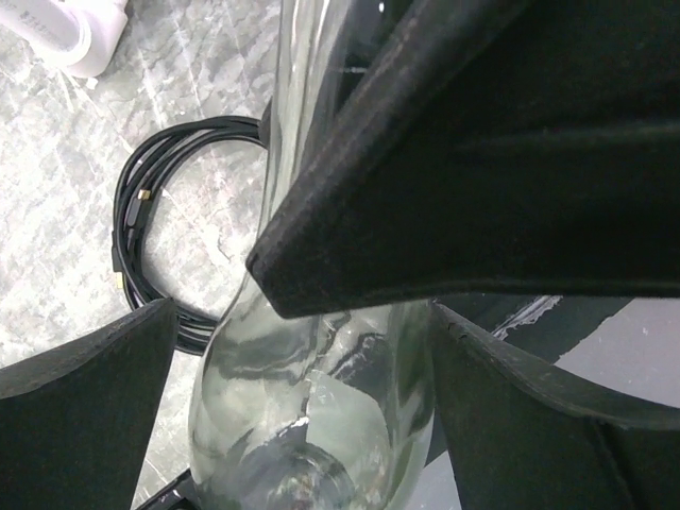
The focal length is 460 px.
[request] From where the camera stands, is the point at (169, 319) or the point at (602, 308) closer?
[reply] The point at (169, 319).
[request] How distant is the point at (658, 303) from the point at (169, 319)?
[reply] 39.6 cm.
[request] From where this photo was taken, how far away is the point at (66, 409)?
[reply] 8.3 cm.
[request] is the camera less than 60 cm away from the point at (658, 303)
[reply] Yes.
